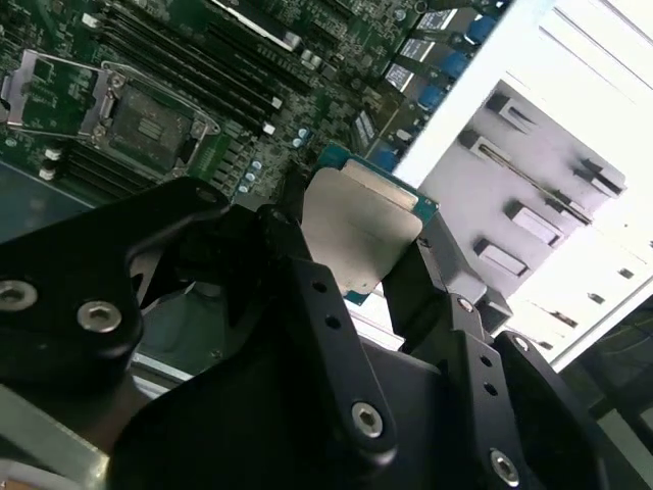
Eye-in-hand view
What's the camera-distance offset of the spot at (492,257) beyond the spot at (446,258)?
11.8 cm
What's the camera's distance to the spot at (28,217)?
31.6 cm
From the spot at (394,402), how far is the spot at (614,426)?
201.4 cm
Find the distance between the spot at (141,264) and the spot at (445,265).
23.1 cm
Depth to the spot at (394,402), please.
7.6 cm
Depth estimate for the spot at (614,426), please.
158.5 cm
